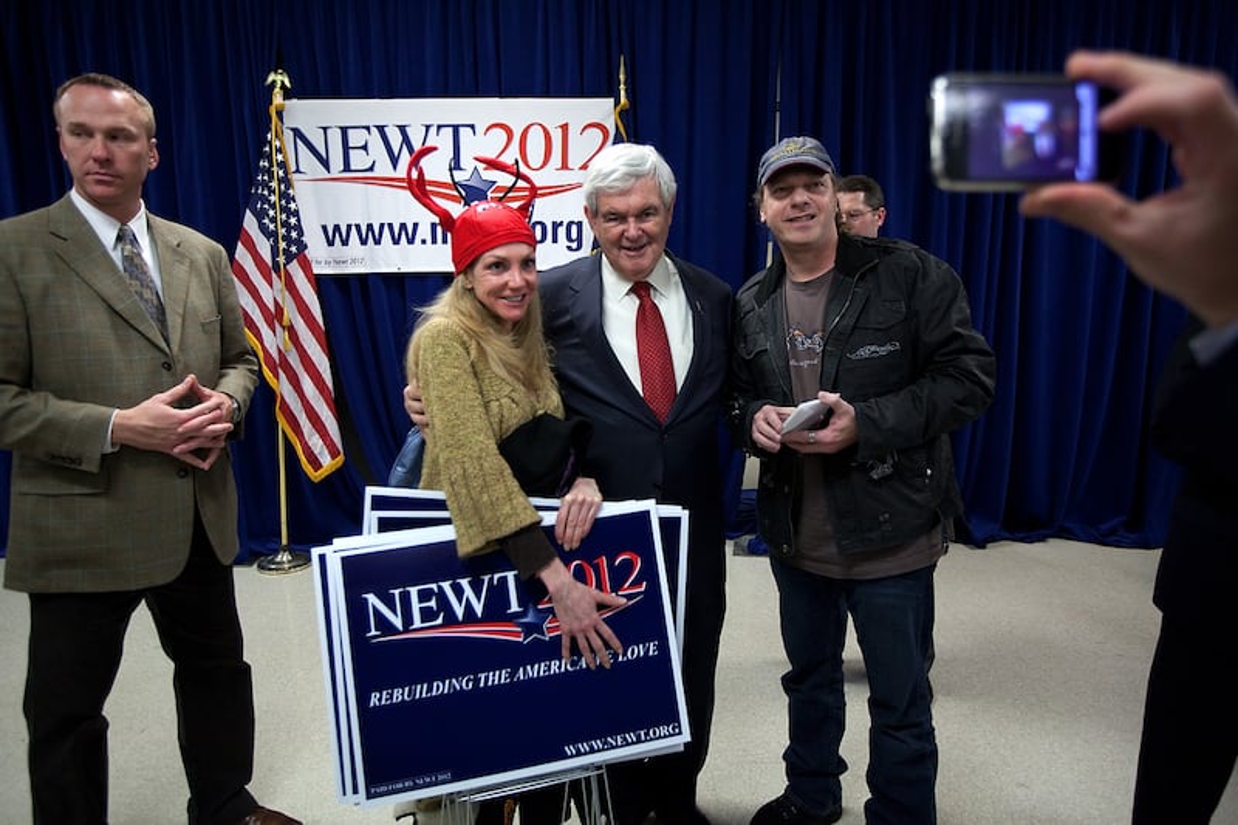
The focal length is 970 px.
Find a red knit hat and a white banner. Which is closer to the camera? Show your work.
Red knit hat: at (477, 215), depth ≈ 198.2 cm
White banner: at (463, 132), depth ≈ 401.3 cm
Compare the depths: 198.2 < 401.3
Closer: red knit hat
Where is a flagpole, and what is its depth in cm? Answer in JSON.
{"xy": [285, 551], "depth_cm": 413.1}
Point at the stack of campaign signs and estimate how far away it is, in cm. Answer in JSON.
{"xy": [492, 655], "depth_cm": 186.1}
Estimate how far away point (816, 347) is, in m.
2.128
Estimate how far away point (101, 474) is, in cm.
205.4
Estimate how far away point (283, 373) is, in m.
3.951
